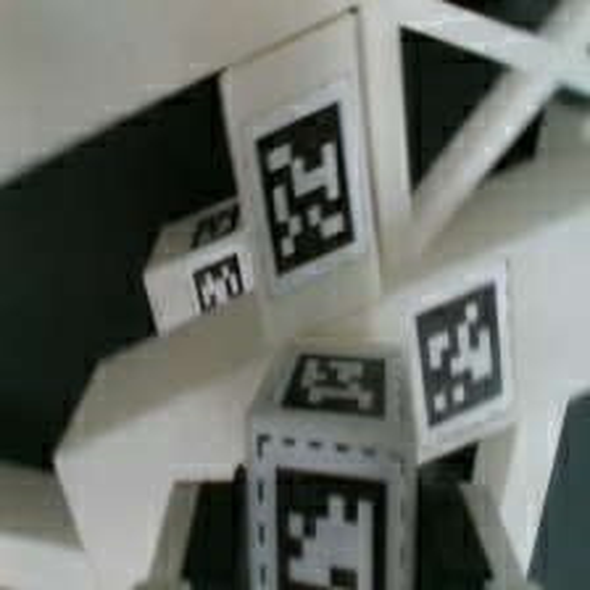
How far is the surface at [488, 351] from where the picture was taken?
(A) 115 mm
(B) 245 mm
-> A
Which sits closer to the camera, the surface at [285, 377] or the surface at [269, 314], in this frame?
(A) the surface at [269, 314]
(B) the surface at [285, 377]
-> B
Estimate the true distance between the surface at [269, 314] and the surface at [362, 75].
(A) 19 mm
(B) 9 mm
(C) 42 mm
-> C
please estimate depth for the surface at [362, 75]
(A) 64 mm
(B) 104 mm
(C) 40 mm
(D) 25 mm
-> B
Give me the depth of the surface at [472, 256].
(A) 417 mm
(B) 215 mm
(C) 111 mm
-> C
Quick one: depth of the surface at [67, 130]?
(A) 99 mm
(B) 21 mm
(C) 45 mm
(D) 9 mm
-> A
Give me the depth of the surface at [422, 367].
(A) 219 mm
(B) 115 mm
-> B
